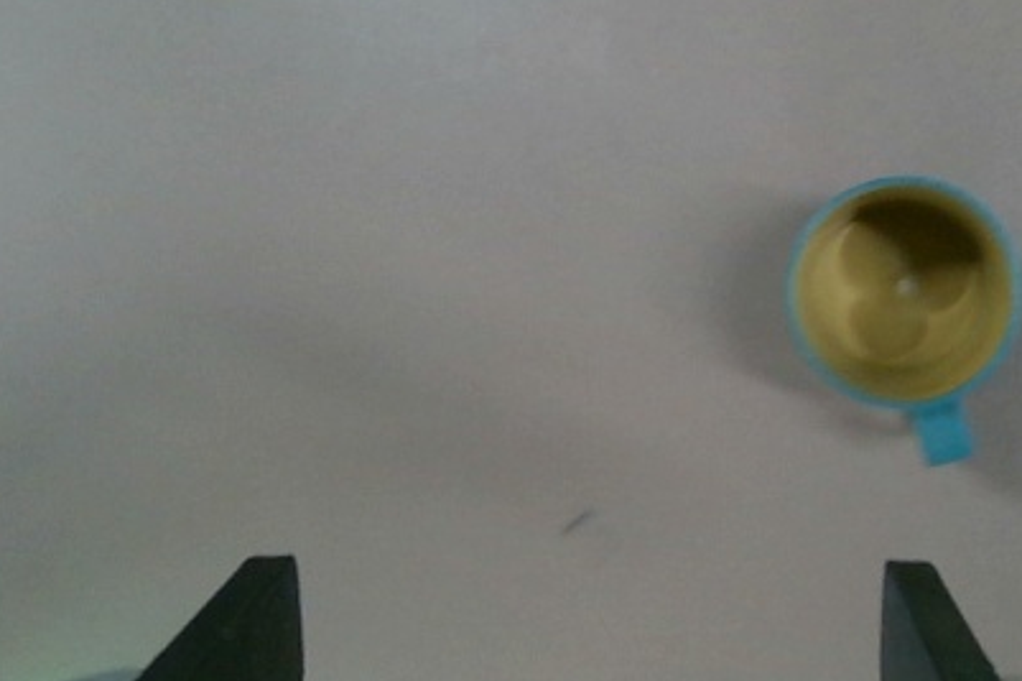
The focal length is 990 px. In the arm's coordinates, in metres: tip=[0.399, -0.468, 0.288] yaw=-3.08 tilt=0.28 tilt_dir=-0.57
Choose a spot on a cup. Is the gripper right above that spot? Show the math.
Cup: at (903, 276)
Spot straight below the gripper: (778, 423)
Gap right in the image ~ 0.058 m
Gap up in the image ~ 0.067 m
Image right, in the arm's axes = (cos(yaw), sin(yaw)) = (cos(-3.08), sin(-3.08)) = (-0.998, -0.062)
Image up, in the arm's axes = (-sin(yaw), cos(yaw)) = (0.062, -0.998)
Move = gap right * image right + gap up * image up = 0.058 * (-0.998, -0.062) + 0.067 * (0.062, -0.998) = (-0.054, -0.070) m
Target = tip + move = (0.399, -0.468) + (-0.054, -0.070) = (0.345, -0.538) m
Length of the move = sqrt((-0.054)**2 + (-0.070)**2) = 0.088 m
Lined up (within 0.02 m)? 0.088 >= 0.02, so no
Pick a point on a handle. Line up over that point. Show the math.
Handle: at (941, 429)
Spot straight below the gripper: (778, 423)
Gap right in the image ~ 0.068 m
Gap up in the image ~ 0.008 m
Image right, in the arm's axes = (cos(yaw), sin(yaw)) = (cos(-3.08), sin(-3.08)) = (-0.998, -0.062)
Image up, in the arm's axes = (-sin(yaw), cos(yaw)) = (0.062, -0.998)
Move = gap right * image right + gap up * image up = 0.068 * (-0.998, -0.062) + 0.008 * (0.062, -0.998) = (-0.067, -0.012) m
Target = tip + move = (0.399, -0.468) + (-0.067, -0.012) = (0.332, -0.480) m
Length of the move = sqrt((-0.067)**2 + (-0.012)**2) = 0.068 m
Lined up to begin with (within 0.02 m)? 0.068 >= 0.02, so no
